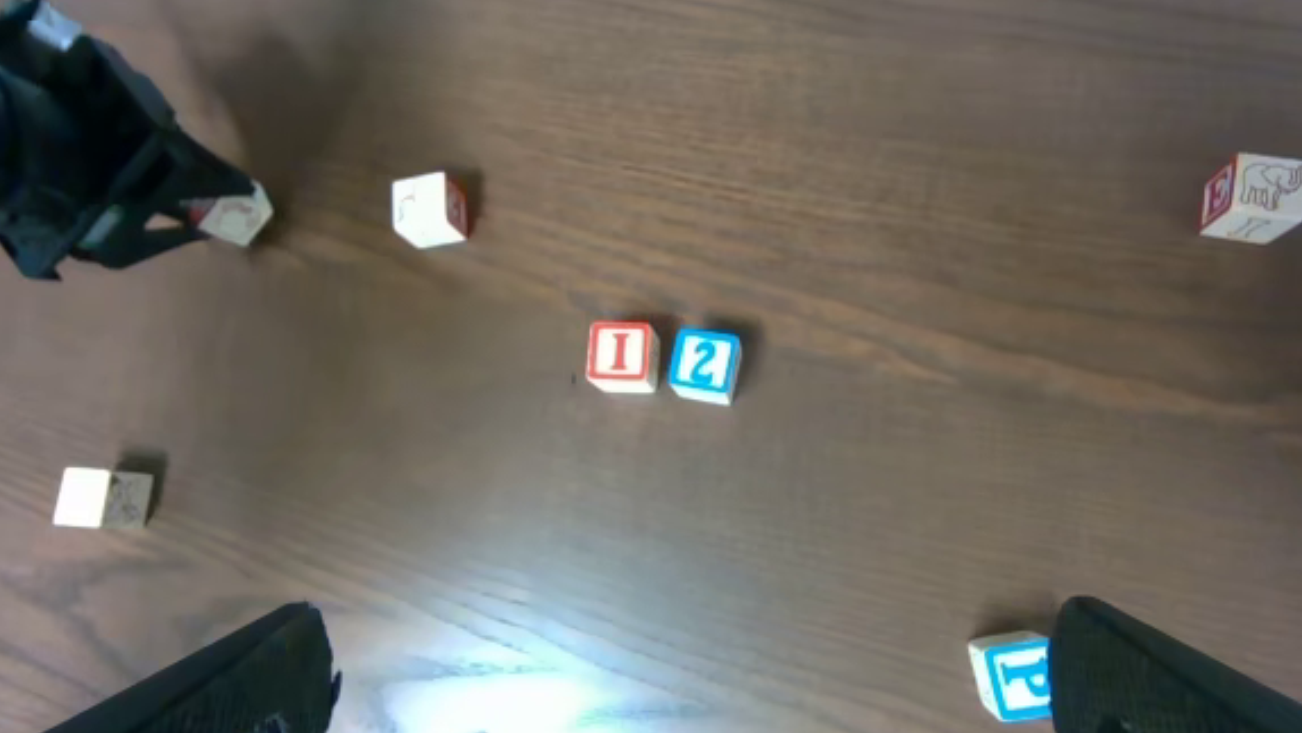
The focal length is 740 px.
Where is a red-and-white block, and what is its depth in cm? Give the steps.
Position in the image: (1253, 198)
Endpoints: (1251, 241), (1261, 155)
Span in the image = sqrt((1261 - 1251)^2 + (241 - 155)^2) = 87 px
Real span: about 3.9 cm
Depth = focal length * real span / span in the image = 740 * 3.9 / 87 = 33.2 cm
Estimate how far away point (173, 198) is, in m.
0.36
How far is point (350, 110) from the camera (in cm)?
45.5
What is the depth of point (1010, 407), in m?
0.36
